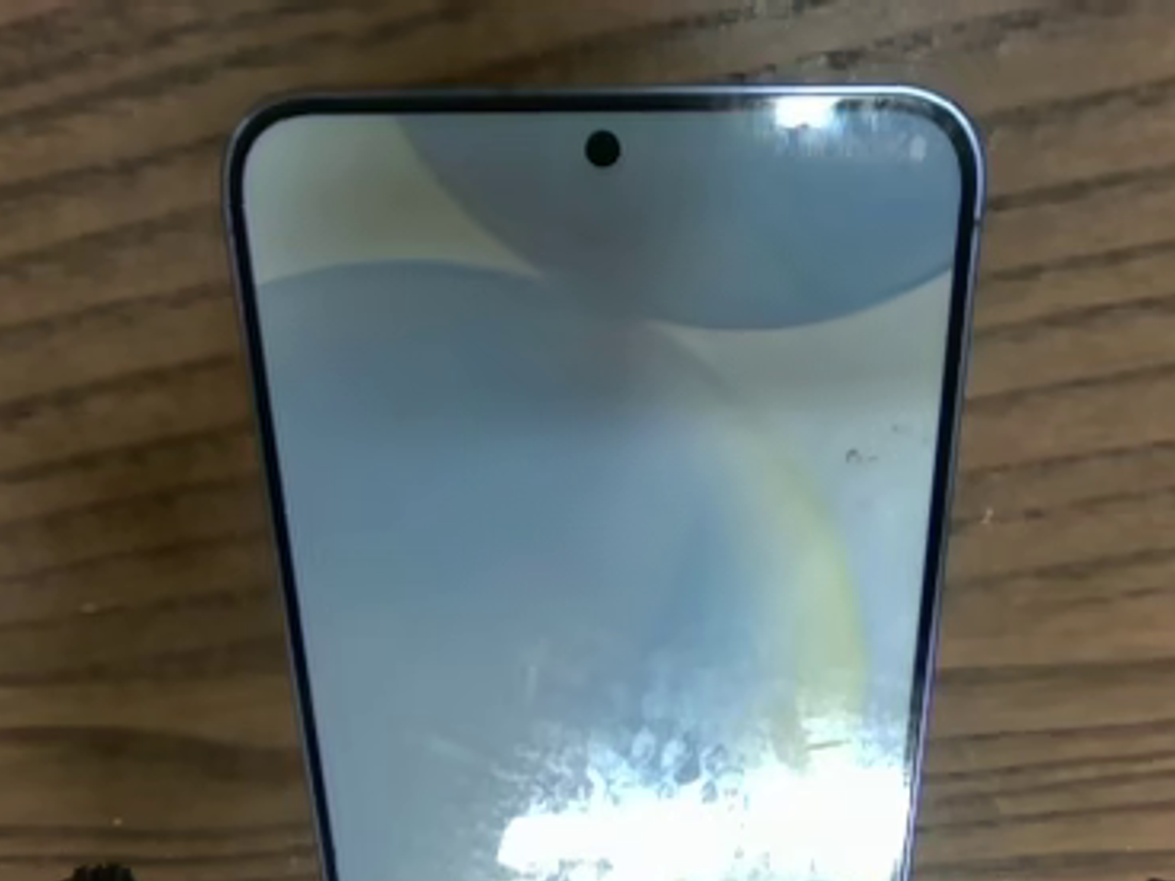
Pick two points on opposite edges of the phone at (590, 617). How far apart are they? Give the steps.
Physical size ≈ 7.7 cm
Endpoints: (288, 617), (940, 617)
Apparent size = 940 − 288 = 652 px
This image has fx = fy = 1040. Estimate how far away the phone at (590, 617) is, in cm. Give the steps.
Depth = focal length × physical size / apparent size = 1040 × 7.7 / 652 = 12.3 cm
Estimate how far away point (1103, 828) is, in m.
0.144
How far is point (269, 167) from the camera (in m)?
0.102
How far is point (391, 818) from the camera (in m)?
0.132
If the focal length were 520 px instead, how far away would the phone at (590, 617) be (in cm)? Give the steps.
Depth = focal length × physical size / apparent size = 520 × 7.7 / 652 = 6.1 cm
